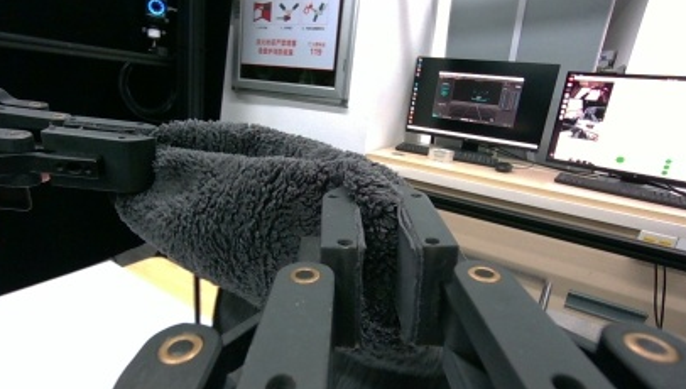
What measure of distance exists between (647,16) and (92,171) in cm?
382.5

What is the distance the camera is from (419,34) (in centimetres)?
176.4

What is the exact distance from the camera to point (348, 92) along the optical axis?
4.856ft

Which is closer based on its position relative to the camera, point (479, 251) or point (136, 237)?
point (479, 251)

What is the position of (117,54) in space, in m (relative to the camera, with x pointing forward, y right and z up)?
(1.331, -0.831, 0.515)

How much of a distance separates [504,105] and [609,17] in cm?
53.4

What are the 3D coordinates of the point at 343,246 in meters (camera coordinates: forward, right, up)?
(0.077, 0.000, -0.011)

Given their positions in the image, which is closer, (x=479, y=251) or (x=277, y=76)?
(x=479, y=251)

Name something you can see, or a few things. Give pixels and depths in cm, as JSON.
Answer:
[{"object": "towel", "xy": [252, 202], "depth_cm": 11.7}]

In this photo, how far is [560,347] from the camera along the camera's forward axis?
2.08 inches

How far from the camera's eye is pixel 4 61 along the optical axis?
1.115 metres

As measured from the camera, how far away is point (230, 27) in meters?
1.661

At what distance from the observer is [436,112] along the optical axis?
5.785 feet

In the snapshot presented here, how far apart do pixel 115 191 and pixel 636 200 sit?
1486mm

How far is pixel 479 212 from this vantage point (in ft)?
3.358

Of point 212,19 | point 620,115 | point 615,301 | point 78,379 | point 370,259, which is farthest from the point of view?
point 212,19

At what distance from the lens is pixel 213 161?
0.141 meters

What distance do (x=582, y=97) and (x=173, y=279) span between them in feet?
5.051
